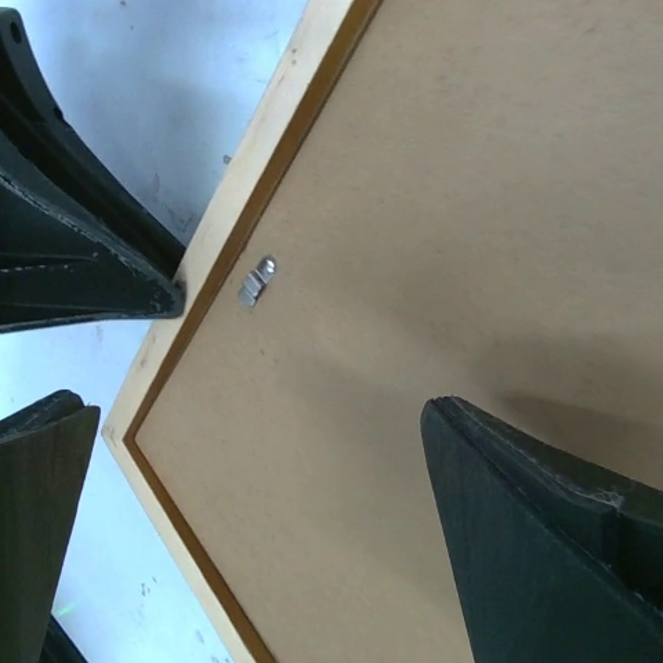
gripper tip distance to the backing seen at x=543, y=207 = 0.086 metres
